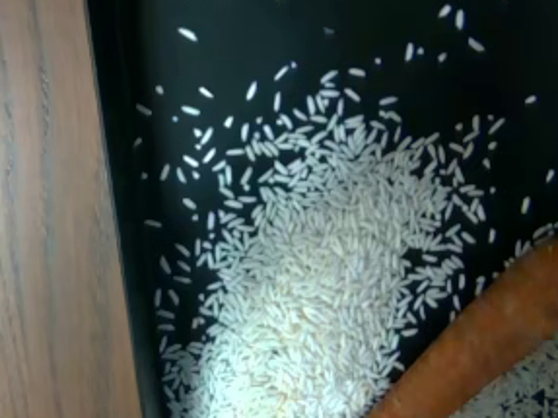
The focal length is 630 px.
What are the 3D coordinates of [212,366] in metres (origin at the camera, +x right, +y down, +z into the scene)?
(-0.026, 0.061, 0.239)

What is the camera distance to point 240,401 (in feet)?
0.801

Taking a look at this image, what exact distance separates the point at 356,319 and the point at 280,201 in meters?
0.056

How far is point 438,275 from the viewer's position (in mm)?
258

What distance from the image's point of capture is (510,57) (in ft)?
0.831

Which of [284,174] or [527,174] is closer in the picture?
[284,174]

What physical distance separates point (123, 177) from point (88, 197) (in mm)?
15

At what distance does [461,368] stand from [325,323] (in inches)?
2.00

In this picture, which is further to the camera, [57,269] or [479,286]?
[479,286]

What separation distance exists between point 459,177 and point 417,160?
0.019 meters

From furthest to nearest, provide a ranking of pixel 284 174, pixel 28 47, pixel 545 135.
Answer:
pixel 545 135
pixel 284 174
pixel 28 47

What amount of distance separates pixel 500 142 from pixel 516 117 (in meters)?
0.011

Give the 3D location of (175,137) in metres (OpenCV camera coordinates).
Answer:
(-0.037, -0.026, 0.224)

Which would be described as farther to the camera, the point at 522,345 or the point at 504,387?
the point at 504,387

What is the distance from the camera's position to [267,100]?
0.758 feet

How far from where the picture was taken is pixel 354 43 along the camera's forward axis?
0.777 feet

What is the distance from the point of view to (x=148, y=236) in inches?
8.91

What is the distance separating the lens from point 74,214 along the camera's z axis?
220mm

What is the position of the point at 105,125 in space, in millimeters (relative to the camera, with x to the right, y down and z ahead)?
(-60, -29, 214)

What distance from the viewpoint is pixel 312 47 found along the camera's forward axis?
0.233 m

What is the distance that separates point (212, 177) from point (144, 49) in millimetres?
51

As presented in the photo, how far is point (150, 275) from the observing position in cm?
22.8

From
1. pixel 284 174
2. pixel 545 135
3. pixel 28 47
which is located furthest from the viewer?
pixel 545 135
